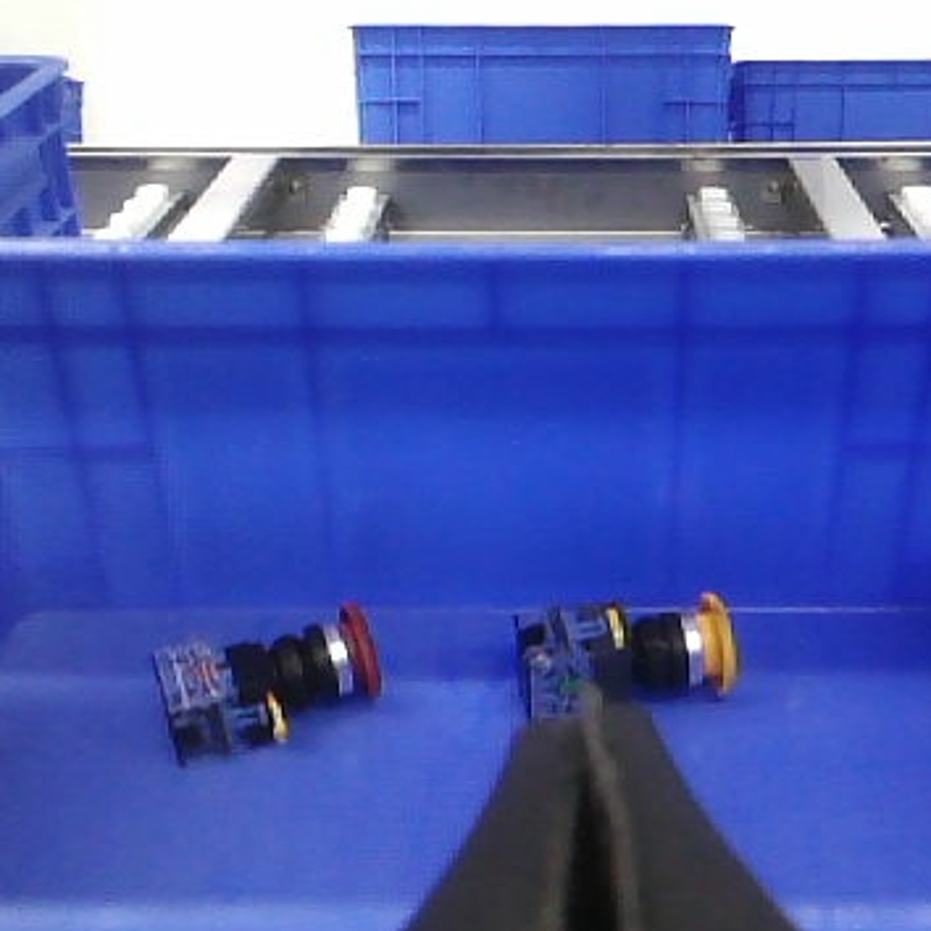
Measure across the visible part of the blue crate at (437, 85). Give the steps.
True size ≈ 42.2 cm
Opposite edges: (358, 85), (727, 85)
Size in pixels = 727 - 358 = 369 px
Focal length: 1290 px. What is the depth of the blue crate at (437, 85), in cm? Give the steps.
Depth = focal length × true size / size in pixels = 1290 × 42.2 / 369 = 147.5 cm
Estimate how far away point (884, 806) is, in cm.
44.3
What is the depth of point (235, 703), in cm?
45.8
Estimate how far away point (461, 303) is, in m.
0.474
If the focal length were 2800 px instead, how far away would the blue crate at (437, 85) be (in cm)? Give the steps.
Depth = focal length × true size / size in pixels = 2800 × 42.2 / 369 = 320.2 cm
